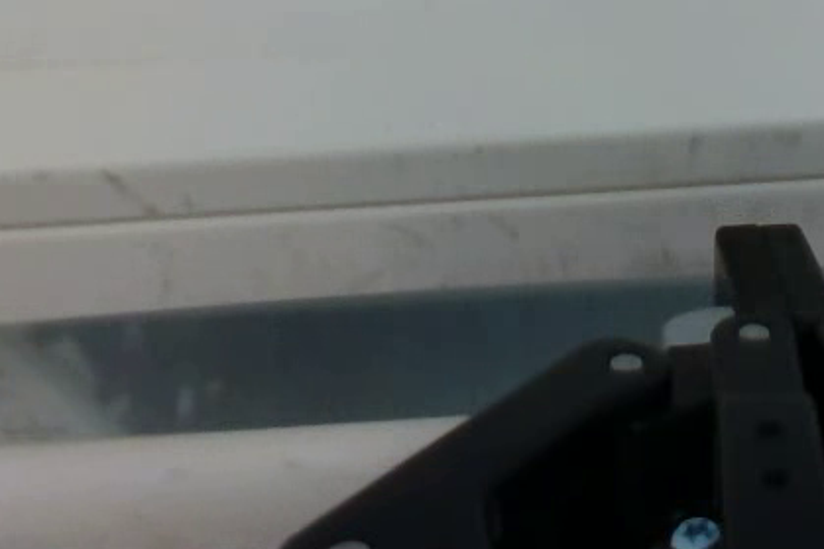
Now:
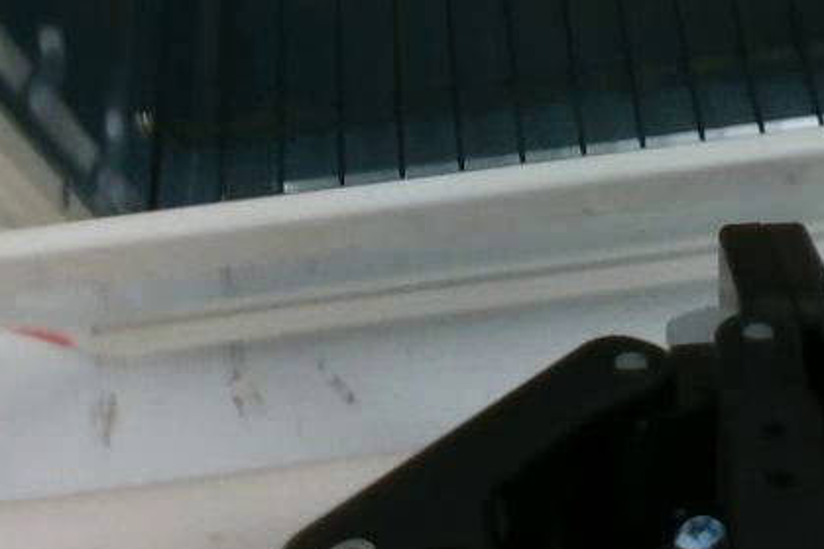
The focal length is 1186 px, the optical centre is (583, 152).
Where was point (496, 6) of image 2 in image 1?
hidden
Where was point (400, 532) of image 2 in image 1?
on the gripper
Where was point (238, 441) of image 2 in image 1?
out of view
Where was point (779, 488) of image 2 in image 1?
on the gripper
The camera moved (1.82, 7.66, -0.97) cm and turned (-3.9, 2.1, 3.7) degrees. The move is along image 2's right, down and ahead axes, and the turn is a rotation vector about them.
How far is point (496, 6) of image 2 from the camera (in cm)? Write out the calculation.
Match in image 1: hidden, so can't triangulate
Depth ~ 52.3 cm
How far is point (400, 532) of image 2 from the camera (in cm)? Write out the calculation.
Match in image 1: it moves with the camera, so can't triangulate
Depth ~ 11.2 cm
